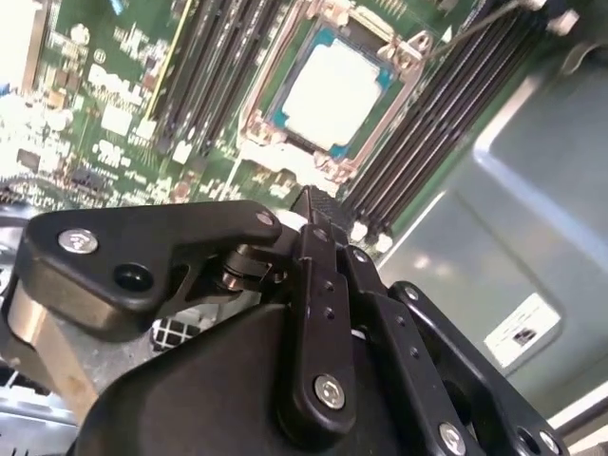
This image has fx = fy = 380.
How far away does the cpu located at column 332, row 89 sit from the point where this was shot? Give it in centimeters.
Around 19.5 centimeters.
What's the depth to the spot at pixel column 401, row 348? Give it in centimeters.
Around 8.4 centimeters.
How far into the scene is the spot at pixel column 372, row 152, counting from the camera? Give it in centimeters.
Around 22.4 centimeters.
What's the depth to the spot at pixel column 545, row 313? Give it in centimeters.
Around 15.0 centimeters.
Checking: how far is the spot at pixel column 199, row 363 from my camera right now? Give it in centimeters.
Around 6.3 centimeters.
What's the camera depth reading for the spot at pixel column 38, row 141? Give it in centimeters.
Around 20.4 centimeters.
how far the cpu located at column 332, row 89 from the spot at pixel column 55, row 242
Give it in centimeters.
Around 16.1 centimeters.
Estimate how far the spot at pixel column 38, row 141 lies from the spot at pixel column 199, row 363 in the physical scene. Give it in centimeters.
Around 20.2 centimeters.
